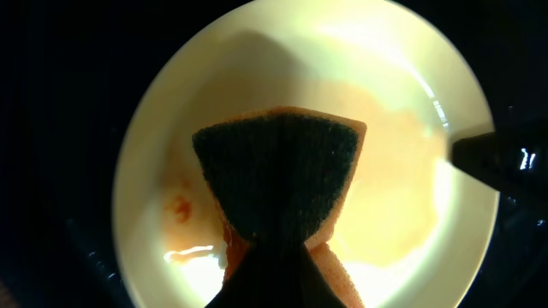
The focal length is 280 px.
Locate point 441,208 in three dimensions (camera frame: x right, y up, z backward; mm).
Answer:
(98, -32, -165)

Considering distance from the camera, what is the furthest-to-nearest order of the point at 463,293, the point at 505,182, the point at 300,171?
the point at 463,293, the point at 505,182, the point at 300,171

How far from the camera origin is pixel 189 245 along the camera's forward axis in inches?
4.93

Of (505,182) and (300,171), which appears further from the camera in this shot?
(505,182)

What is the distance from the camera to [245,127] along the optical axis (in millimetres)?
95

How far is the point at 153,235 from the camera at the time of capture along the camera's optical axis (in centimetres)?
12.1

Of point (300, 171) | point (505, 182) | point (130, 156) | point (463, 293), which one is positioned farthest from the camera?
point (463, 293)

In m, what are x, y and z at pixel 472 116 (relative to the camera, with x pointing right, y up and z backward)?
(0.109, 0.021, -0.154)

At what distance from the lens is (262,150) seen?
9.1 cm

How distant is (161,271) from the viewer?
4.86 inches

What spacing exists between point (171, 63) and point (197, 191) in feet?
0.183

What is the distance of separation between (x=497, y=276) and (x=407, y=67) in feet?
0.504

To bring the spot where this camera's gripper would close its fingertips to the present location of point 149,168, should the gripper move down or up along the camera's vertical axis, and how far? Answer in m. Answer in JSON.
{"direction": "up", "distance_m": 0.028}

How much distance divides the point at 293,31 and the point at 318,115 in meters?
0.041

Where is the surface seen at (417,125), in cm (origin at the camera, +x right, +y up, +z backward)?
(7.8, 1.6, -15.3)

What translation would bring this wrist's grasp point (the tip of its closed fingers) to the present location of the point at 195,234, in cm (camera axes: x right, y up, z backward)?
(-3.5, -0.3, -3.0)

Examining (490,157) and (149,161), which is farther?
(490,157)

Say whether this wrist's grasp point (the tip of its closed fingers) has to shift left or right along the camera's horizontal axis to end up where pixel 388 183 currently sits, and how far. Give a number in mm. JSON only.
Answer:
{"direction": "right", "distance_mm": 63}

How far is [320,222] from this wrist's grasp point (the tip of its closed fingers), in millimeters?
22

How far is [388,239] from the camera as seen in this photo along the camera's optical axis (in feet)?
0.521

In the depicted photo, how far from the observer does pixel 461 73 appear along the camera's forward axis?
6.00 inches

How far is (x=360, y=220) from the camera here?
15.3cm

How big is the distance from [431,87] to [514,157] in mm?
53

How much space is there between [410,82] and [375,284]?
0.380 feet

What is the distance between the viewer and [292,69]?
13.4cm

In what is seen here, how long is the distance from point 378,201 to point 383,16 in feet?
0.313

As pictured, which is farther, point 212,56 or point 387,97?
point 387,97
